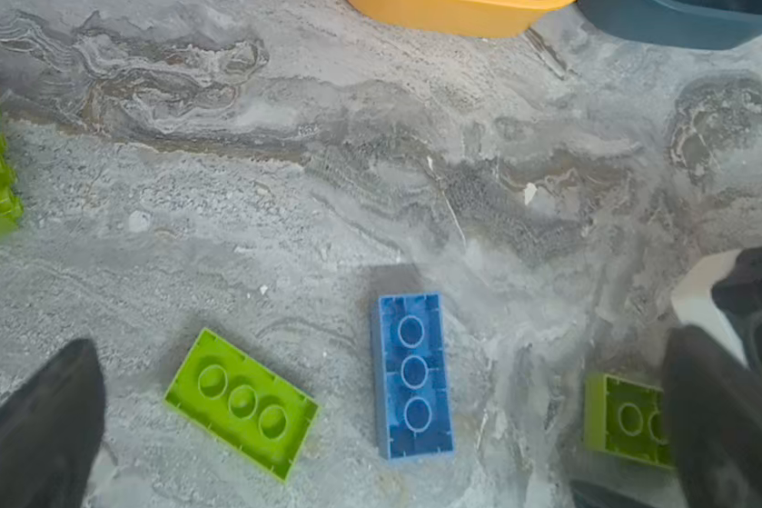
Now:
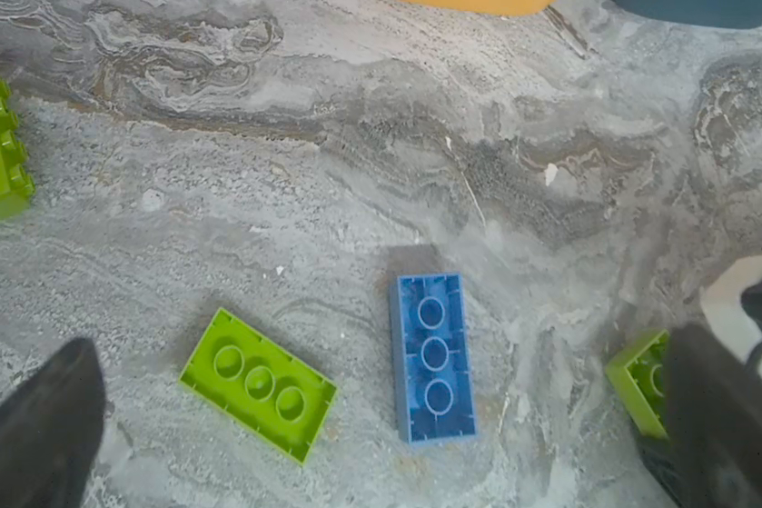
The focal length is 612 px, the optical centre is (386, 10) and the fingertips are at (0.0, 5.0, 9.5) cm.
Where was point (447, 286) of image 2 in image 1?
[427, 305]
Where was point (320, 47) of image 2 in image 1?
[305, 69]
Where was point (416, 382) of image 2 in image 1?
[396, 399]
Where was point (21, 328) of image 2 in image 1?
[8, 349]
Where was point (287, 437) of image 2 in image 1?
[269, 455]
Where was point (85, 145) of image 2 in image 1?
[73, 167]
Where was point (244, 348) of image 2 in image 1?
[228, 367]
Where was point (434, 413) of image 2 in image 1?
[413, 430]
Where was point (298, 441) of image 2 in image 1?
[280, 458]
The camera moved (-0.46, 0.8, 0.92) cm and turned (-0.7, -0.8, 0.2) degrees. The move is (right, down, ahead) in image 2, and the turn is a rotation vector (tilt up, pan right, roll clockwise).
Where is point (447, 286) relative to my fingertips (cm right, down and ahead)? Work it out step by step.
Same point in image 1: (427, 305)
Lens distortion: small
Without the rotation = (427, 305) rotated by (0.7, 0.8, -0.2) degrees = (436, 296)
Shift in x = 436 - 447 = -11 px
Pixels from centre = 436 - 386 = 50 px
Depth = (focal length × move right - pixels from centre × move ahead) / shift = (612 × (-0.46) - 50 × 0.92) / (-11) = (-281.52 - 46) / (-11) = -327.52 / (-11) = 29.8 cm
Right of the camera ≈ 3.0 cm
Down from the camera ≈ 12.6 cm
Offset = (right, down, depth) - fingertips = (3.0, 12.6, 29.8) - (0.0, 5.0, 9.5) = (3.0, 7.6, 20.3) cm
Would closing now pinch that exact spot? no
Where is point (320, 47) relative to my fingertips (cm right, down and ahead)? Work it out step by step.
Same point in image 1: (305, 69)
Lens distortion: small, but non-square pixels can throw off triangulation
Depth ≈ 35.3 cm
Right of the camera = (x - centre x) × depth / focal length = (320 - 386) × 35.3 / 612 = -3.8 cm
Down from the camera = (y - centre y) × depth / focal length = (47 - 10) × 35.3 / 612 = 2.1 cm
Offset = (right, down, depth) - fingertips = (-3.8, 2.1, 35.3) - (0.0, 5.0, 9.5) = (-3.8, -2.9, 25.8) cm
Would closing now pinch that exact spot? no
